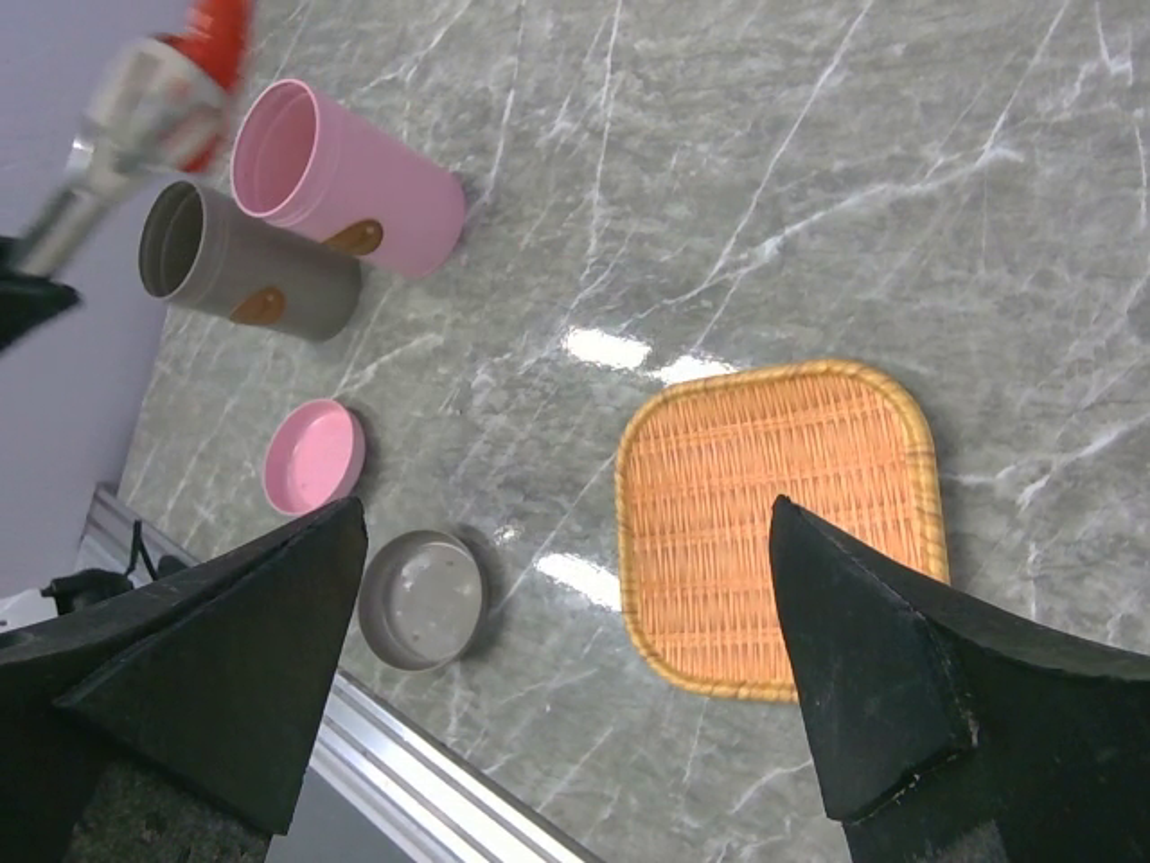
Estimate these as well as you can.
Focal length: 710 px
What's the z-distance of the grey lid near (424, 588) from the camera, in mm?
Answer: approximately 582 millimeters
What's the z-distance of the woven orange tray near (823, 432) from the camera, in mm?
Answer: approximately 426 millimeters
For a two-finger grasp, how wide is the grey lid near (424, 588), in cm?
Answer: approximately 10.9 centimeters
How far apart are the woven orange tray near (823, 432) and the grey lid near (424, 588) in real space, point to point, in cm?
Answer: approximately 34.4 centimeters
